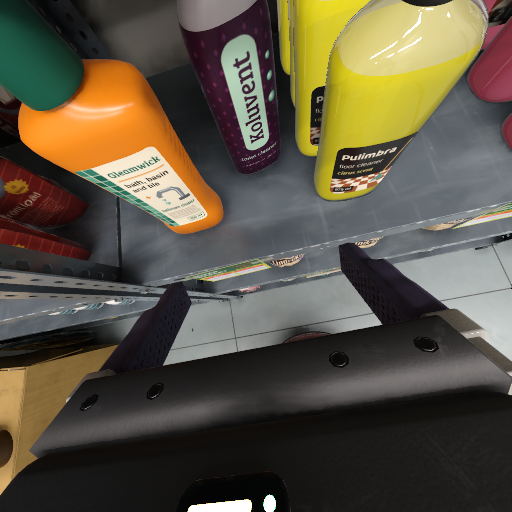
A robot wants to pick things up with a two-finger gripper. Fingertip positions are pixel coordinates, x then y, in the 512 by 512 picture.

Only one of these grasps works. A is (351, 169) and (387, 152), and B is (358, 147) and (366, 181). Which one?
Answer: B

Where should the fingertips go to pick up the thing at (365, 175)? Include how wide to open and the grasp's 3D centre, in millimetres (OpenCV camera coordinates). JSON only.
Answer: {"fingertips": [[328, 167], [414, 149]], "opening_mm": 89, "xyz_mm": [124, -106, 232]}

